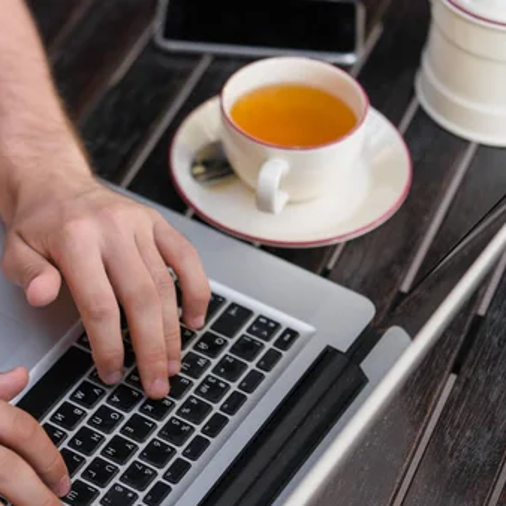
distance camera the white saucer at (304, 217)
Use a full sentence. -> Relative to the camera, the white saucer at (304, 217) sits at a depth of 1053 mm.
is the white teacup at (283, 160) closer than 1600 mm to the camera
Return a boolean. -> True
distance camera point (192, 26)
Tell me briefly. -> Point (192, 26) sits 1174 mm from the camera.
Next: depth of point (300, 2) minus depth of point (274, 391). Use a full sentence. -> With point (274, 391) set to zero depth, point (300, 2) sits at 206 mm.
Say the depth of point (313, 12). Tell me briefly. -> From the lens, point (313, 12) is about 1172 mm away.
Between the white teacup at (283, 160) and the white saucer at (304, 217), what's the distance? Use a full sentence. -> Measured point to point, the white teacup at (283, 160) and the white saucer at (304, 217) are 50 mm apart.
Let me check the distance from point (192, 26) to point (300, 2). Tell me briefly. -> The straight-line distance between point (192, 26) and point (300, 2) is 76 mm.
